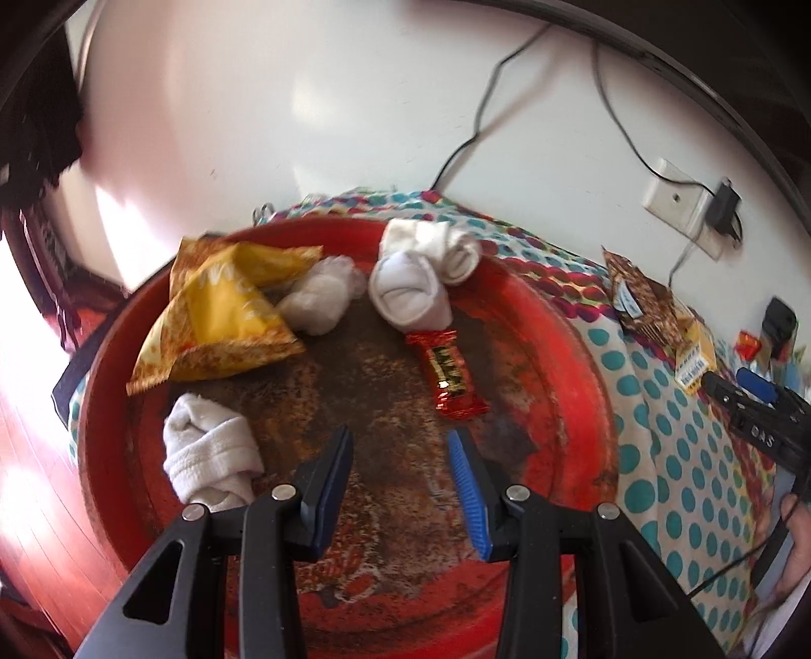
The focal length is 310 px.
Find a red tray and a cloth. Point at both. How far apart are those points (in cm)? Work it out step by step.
Red tray: pixel (401, 584), depth ≈ 11.6 cm
Cloth: pixel (451, 250), depth ≈ 22.3 cm
Difference across the image ≈ 18.9 cm
Depth difference = 22.3 - 11.6 = 10.7 cm
Distance = √(difference across the image² + depth difference²) = √(18.9² + 10.7²) = 21.7 cm
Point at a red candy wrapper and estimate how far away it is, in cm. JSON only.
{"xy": [457, 401], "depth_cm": 17.8}
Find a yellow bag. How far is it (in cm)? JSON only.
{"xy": [218, 328], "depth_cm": 14.4}
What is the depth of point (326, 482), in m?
0.080
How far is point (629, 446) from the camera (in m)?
0.176
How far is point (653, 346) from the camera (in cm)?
27.7
